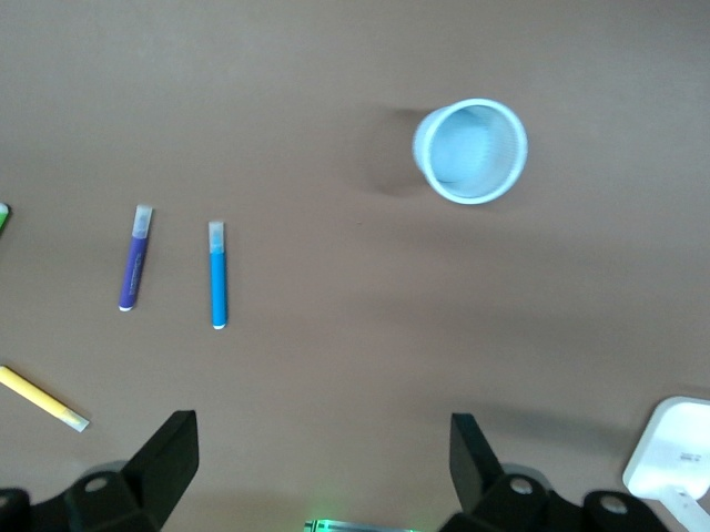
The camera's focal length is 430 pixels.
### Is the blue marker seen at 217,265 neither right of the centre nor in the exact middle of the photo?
yes

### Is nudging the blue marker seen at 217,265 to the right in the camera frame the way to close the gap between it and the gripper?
yes

